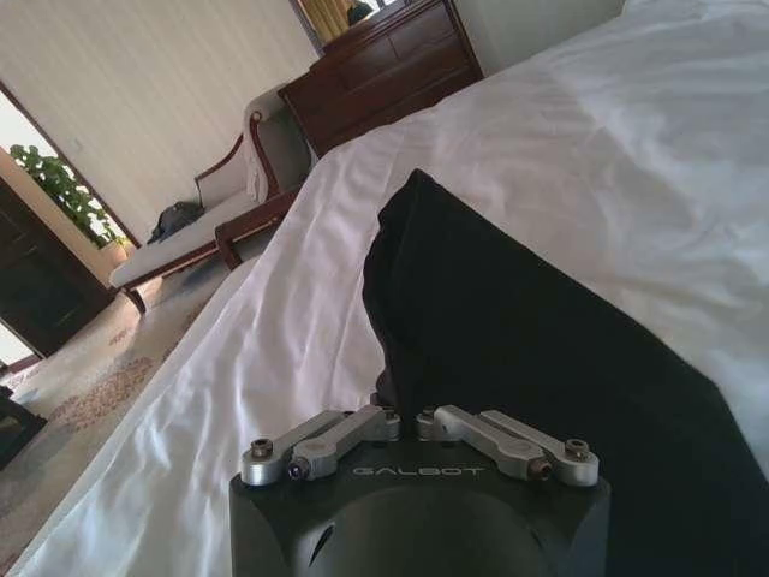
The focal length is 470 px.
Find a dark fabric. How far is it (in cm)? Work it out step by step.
Pixel: (180, 215)
Endpoints: (152, 232), (197, 204)
Size in the image = √((197 − 152)² + (232 − 204)²) = 53 px
True size ≈ 43.7 cm
Distance from the camera = focal length × true size / size in the image = 470 × 43.7 / 53 = 387.5 cm
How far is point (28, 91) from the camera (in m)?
3.651
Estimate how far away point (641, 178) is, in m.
0.541
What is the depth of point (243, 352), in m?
0.674
